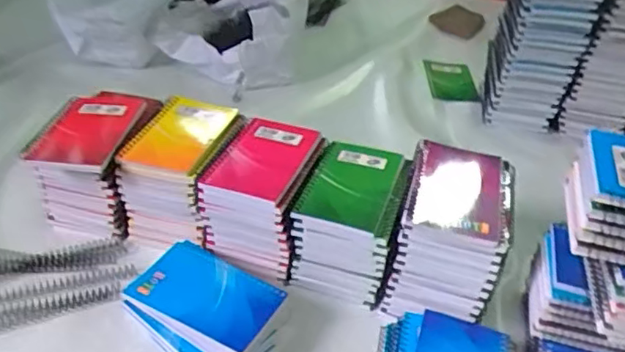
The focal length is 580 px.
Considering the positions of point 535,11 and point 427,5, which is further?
point 427,5

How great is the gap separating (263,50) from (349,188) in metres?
0.38

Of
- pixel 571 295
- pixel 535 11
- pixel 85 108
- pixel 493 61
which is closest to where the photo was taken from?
pixel 571 295

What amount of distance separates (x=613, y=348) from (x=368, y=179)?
0.855 feet

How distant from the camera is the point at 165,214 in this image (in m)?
0.60

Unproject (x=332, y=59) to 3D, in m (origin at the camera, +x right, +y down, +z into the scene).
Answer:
(0.033, -0.194, 0.965)

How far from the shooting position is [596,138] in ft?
1.41

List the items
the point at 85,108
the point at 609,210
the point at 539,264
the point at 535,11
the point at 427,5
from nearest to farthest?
1. the point at 609,210
2. the point at 539,264
3. the point at 85,108
4. the point at 535,11
5. the point at 427,5

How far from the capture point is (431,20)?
1.14m

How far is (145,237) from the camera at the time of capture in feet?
2.06

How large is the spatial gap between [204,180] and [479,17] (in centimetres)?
84.9

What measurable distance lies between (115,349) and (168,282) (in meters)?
0.07

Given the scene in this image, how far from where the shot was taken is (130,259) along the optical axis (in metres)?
0.61

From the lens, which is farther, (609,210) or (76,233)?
(76,233)

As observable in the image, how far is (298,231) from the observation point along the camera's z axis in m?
0.55

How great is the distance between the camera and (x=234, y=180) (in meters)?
0.54

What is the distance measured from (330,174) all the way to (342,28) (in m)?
0.55

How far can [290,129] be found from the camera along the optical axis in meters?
0.63

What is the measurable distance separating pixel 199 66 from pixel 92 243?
36.7 cm

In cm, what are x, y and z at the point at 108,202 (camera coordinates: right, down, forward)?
(-21.4, 2.8, 60.9)

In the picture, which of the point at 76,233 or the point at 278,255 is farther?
the point at 76,233

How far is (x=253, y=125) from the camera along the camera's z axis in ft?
2.07

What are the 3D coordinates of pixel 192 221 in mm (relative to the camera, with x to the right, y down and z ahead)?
(-122, 46, 592)
